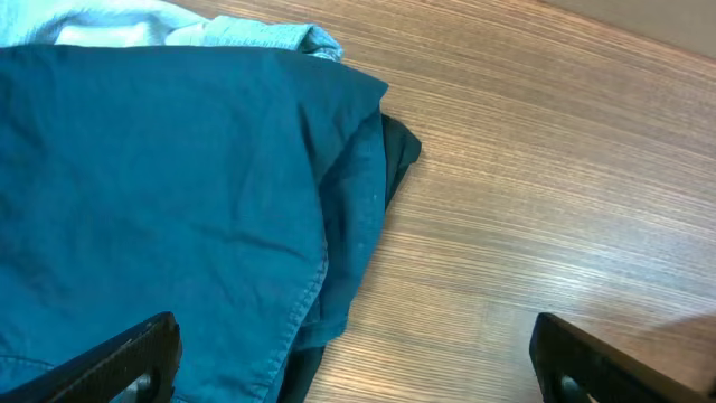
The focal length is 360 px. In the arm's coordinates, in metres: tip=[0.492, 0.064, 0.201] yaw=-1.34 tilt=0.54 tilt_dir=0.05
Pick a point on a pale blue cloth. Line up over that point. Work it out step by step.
Pale blue cloth: pixel (85, 22)
Going straight down, the gripper lands at: (331, 266)
Error right in the image ≈ -0.167 m
Error up in the image ≈ 0.163 m
Image right, in the arm's axes = (cos(yaw), sin(yaw)) = (cos(-1.34), sin(-1.34)) = (0.229, -0.973)
Image up, in the arm's axes = (-sin(yaw), cos(yaw)) = (0.973, 0.229)
Move = error right × image right + error up × image up = -0.167 × (0.229, -0.973) + 0.163 × (0.973, 0.229) = (0.120, 0.200) m
Target = tip + move = (0.492, 0.064) + (0.120, 0.200) = (0.612, 0.264) m
Distance to move = √(0.120² + 0.200²) = 0.233 m
Lined up before the move (within 0.02 m)? 0.233 ≥ 0.02, so no
